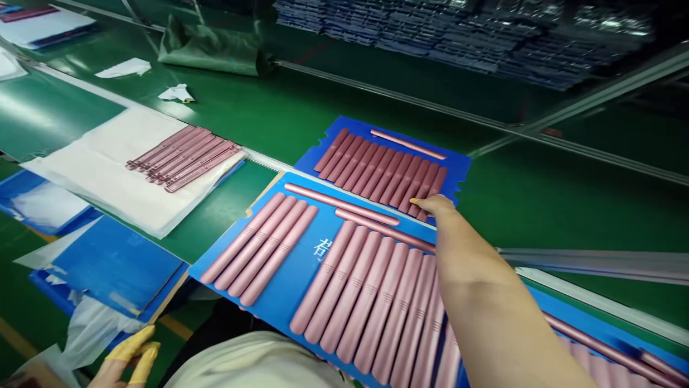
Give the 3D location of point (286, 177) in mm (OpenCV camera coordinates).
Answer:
(-145, -58, 432)

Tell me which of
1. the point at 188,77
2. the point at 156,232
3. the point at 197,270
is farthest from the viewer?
the point at 188,77

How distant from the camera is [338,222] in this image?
0.42 m

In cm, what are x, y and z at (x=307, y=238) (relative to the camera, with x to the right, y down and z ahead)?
(-8.0, 12.7, 37.9)

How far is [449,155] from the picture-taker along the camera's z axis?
0.73 meters

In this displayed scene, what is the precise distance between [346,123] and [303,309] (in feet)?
2.31

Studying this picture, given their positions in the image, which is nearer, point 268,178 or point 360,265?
point 360,265

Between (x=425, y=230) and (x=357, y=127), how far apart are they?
48.5cm

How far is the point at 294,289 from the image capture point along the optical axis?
32.7 cm

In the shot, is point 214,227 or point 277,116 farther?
point 277,116

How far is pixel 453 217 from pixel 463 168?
0.41m

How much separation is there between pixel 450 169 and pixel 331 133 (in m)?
0.42

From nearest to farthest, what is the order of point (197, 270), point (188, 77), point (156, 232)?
point (197, 270), point (156, 232), point (188, 77)

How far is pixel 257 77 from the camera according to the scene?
2.125 feet

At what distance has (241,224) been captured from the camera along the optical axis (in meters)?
0.34

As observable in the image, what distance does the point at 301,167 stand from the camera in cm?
53.6

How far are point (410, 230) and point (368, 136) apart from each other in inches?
17.12

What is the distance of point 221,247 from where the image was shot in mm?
298

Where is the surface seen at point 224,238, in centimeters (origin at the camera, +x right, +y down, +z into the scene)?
(-24.3, 12.5, 31.4)

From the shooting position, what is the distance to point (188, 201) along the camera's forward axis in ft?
1.21

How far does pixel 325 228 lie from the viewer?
0.40 meters

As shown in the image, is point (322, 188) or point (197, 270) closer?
point (197, 270)

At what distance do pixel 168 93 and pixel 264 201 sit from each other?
2.373ft
